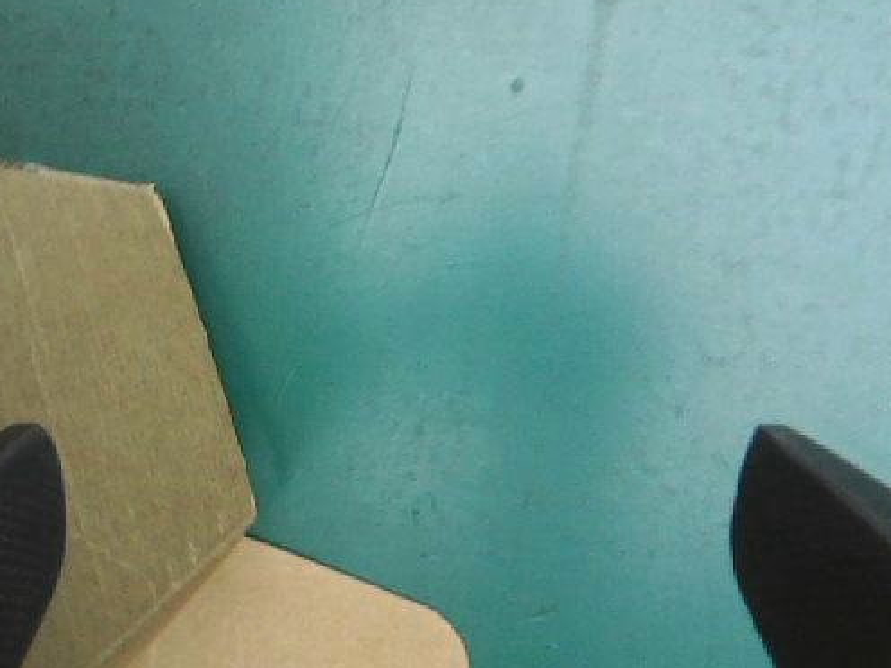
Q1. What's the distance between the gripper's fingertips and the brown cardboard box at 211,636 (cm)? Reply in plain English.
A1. From the fingertips, the distance to the brown cardboard box at 211,636 comes to 19 cm.

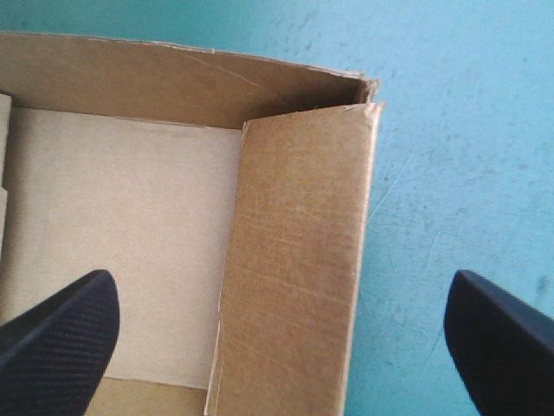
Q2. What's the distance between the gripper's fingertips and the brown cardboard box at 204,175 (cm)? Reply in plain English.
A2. From the fingertips, the distance to the brown cardboard box at 204,175 comes to 18 cm.

